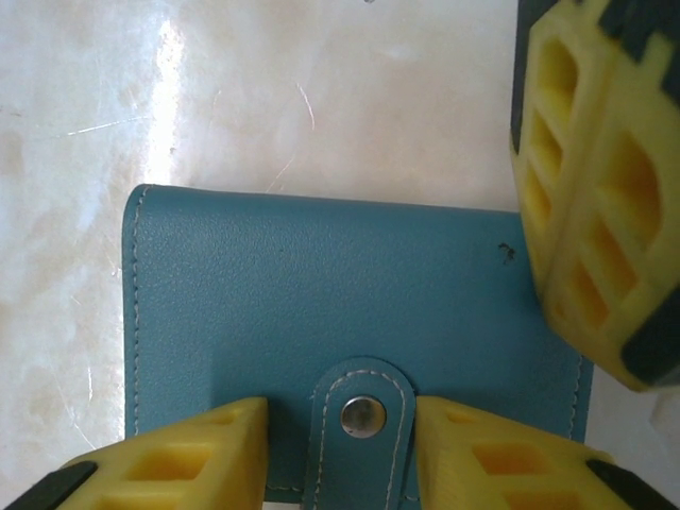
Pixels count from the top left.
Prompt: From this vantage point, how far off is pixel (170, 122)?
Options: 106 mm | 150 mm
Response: 106 mm

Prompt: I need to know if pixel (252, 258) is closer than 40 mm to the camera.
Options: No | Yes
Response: No

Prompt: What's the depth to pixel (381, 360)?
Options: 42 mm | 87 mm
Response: 87 mm

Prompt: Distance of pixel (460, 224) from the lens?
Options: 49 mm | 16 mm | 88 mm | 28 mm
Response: 88 mm

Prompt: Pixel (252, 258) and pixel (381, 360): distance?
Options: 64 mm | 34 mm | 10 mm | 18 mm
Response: 34 mm

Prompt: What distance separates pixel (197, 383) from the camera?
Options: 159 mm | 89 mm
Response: 89 mm

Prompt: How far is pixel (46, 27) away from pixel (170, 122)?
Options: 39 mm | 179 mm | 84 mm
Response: 39 mm

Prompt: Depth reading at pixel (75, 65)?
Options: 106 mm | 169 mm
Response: 106 mm

